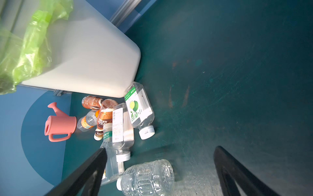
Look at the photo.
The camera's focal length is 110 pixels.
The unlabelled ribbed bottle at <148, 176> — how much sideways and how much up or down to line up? Left: 16 mm and down: 161 mm.
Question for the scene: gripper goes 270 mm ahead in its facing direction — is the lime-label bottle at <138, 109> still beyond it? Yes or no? No.
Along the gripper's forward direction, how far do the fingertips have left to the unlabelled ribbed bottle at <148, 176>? 65 mm.
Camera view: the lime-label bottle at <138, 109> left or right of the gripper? Left.
